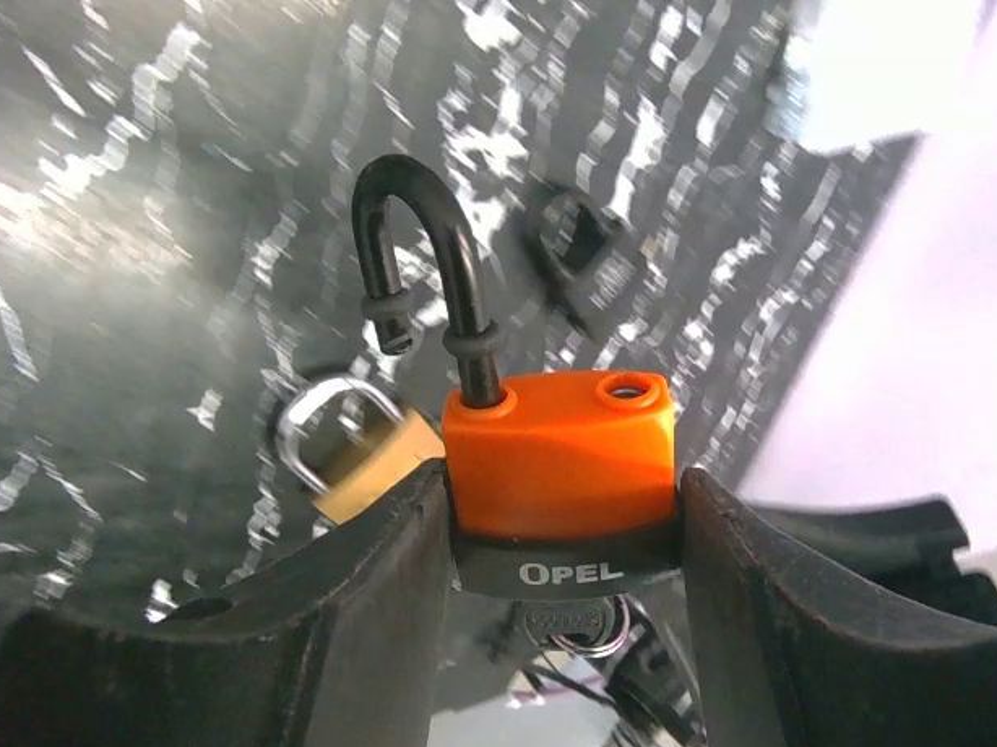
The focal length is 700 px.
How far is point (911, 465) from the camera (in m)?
0.717
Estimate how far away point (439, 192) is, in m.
0.114
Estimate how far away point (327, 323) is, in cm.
30.5
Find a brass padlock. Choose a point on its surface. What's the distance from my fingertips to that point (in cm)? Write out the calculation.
Where the fingertips would meet: pixel (565, 480), depth ≈ 14.9 cm
Brass padlock: pixel (395, 445), depth ≈ 34.5 cm
Ahead = object depth - fingertip depth = 34.5 - 14.9 = 19.6 cm
Right of the fingertips ≈ -8.7 cm
Down from the fingertips ≈ 0.6 cm
Straight-line distance = √(ahead² + right² + down²) = √(19.6² + (-8.7)² + 0.6²) = 21.5 cm
